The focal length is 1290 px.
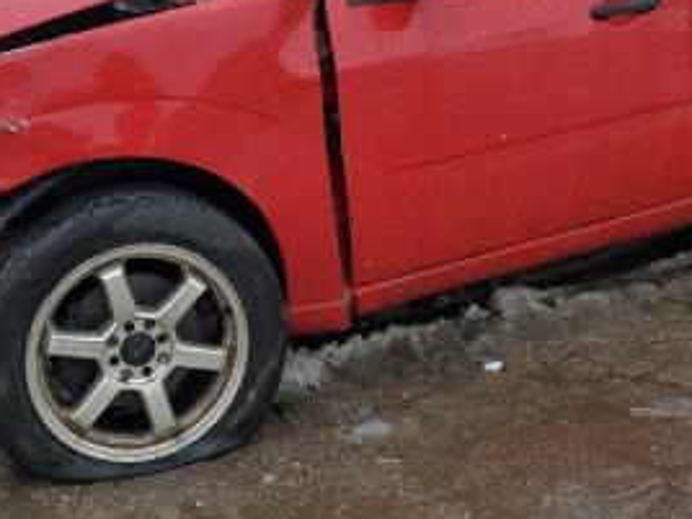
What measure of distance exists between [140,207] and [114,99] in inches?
10.4

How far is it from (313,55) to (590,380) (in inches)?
50.3

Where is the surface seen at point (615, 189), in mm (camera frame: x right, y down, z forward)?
(791, -206, 3807)

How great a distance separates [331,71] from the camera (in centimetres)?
320

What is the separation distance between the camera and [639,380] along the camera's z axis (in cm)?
374

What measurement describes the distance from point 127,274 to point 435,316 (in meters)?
1.32

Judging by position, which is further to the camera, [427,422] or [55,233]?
[427,422]

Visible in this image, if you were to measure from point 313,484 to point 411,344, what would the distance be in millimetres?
849

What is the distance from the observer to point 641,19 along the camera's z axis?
12.1 feet

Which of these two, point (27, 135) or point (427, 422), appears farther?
point (427, 422)

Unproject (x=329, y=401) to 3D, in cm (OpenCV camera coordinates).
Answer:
(-5, 39, 364)

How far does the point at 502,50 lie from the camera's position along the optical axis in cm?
341

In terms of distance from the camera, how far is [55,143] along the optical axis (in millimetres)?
2919

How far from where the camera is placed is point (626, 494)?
314 cm

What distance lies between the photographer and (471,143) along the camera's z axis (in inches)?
135

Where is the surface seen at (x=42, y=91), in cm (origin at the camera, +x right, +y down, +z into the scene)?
(-69, -38, 289)

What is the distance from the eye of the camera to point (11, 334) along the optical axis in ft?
9.79

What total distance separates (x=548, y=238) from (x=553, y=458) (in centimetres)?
69

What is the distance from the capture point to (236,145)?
3134 millimetres

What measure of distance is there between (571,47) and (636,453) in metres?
1.09
